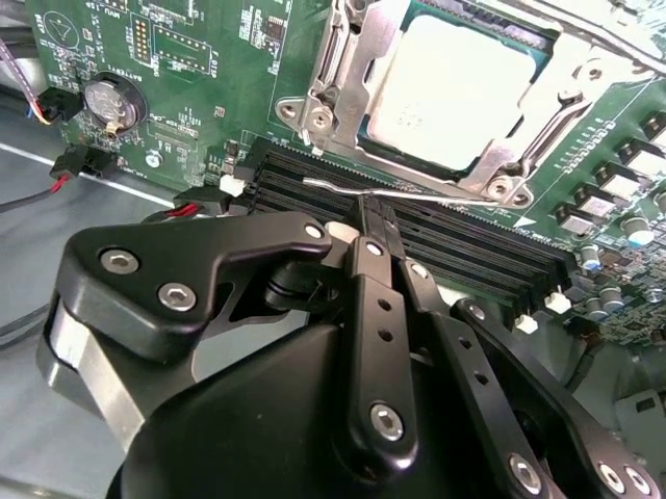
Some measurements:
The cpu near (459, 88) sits 12.3 centimeters from the camera.
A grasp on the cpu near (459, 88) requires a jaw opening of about 4.4 centimeters.
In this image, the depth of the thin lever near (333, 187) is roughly 16.5 centimeters.
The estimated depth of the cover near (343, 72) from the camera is 12.8 centimeters.
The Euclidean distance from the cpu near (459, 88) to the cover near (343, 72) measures 3.6 centimeters.
